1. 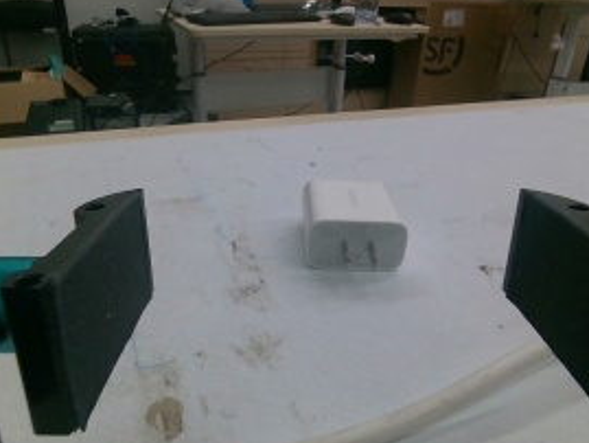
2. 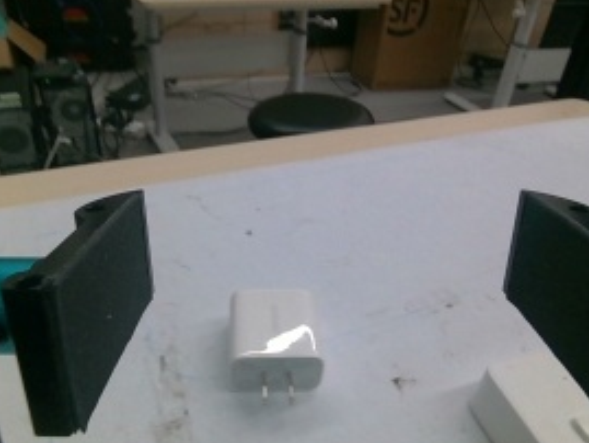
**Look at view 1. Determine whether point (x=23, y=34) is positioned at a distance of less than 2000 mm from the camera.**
No

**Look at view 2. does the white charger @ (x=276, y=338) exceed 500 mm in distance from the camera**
No

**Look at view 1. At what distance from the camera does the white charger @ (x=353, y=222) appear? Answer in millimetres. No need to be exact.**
The range from the camera to the white charger @ (x=353, y=222) is 219 mm.

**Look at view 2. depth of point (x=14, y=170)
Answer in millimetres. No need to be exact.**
The camera sees point (x=14, y=170) at a depth of 1342 mm.

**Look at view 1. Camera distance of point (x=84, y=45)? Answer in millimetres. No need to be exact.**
The photo places point (x=84, y=45) at a depth of 2479 mm.

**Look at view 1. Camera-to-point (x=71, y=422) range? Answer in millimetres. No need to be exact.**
From the look of it, point (x=71, y=422) is 71 mm from the camera.

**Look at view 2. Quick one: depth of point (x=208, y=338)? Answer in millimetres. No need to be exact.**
The scene depth at point (x=208, y=338) is 273 mm.

